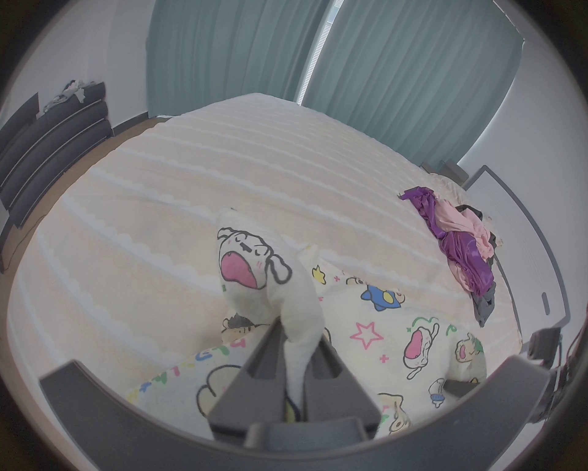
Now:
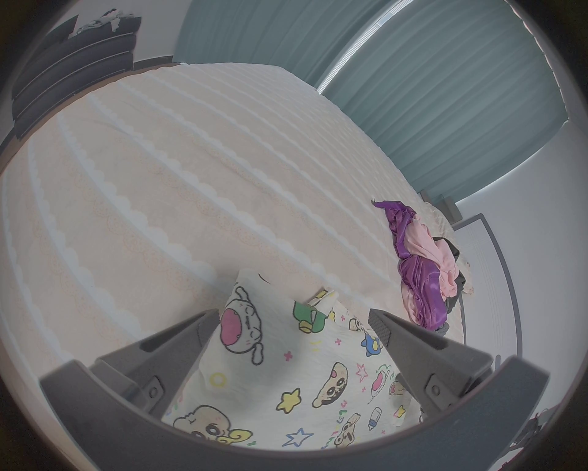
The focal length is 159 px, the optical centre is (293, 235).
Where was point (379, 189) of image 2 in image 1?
[396, 181]
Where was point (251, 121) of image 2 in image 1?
[277, 157]
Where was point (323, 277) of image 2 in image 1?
[400, 281]
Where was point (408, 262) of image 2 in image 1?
[447, 240]
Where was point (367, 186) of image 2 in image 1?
[388, 183]
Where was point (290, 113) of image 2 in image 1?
[298, 137]
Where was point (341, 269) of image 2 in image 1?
[407, 268]
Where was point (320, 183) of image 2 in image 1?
[359, 198]
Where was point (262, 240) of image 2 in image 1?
[350, 268]
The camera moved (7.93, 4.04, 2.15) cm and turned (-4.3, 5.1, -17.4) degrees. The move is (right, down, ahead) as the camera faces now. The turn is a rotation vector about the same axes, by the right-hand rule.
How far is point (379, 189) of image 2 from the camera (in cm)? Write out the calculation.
In image 1: (396, 181)
Lens distortion: too large to triangulate
Depth ≈ 49.5 cm
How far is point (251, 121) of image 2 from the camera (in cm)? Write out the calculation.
In image 1: (277, 157)
Lens distortion: too large to triangulate
Depth ≈ 27.7 cm
